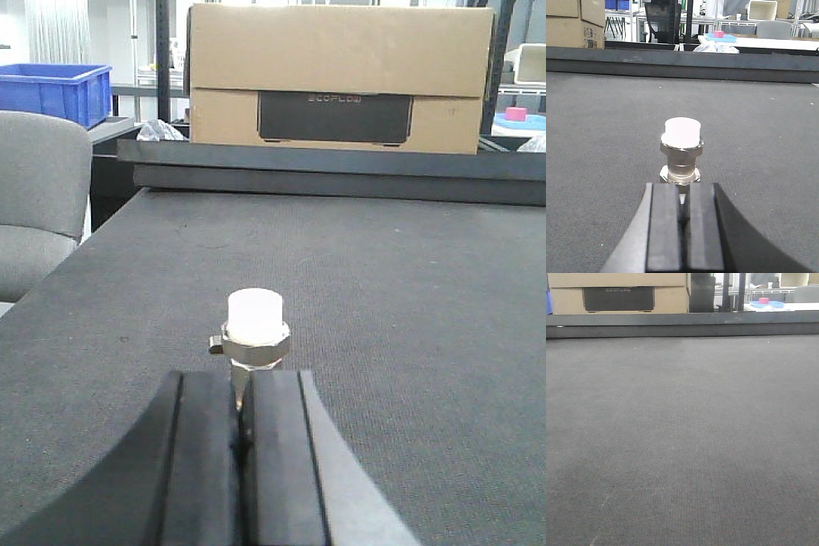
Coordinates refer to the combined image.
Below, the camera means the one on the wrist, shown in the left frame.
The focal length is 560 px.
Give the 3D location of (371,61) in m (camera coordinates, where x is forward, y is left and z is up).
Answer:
(0.968, -0.168, 0.364)

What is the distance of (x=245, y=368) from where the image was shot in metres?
0.366

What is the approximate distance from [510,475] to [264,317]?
0.166 m

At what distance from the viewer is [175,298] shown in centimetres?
53.3

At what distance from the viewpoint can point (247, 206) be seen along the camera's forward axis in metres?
0.826

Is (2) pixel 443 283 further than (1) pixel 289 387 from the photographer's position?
Yes

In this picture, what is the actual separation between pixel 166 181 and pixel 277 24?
334 millimetres

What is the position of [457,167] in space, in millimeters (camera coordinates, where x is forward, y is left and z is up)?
(977, -312, 179)

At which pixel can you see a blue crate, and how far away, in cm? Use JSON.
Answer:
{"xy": [43, 89], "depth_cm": 172.7}

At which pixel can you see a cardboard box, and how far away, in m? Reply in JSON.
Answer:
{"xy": [339, 78], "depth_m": 0.977}

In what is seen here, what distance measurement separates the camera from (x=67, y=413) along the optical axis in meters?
0.365

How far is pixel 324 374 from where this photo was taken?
1.393 ft

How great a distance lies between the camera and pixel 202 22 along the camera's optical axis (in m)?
0.939

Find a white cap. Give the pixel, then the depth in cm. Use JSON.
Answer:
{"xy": [254, 330], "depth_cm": 35.3}

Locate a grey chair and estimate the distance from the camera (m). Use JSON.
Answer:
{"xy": [21, 193], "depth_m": 1.353}

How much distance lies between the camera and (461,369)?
0.446 metres

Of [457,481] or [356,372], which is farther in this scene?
[356,372]

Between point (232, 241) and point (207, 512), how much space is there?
2.067 ft

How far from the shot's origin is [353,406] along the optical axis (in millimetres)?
391

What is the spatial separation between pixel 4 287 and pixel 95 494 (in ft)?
4.398

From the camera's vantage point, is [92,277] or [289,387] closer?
[289,387]
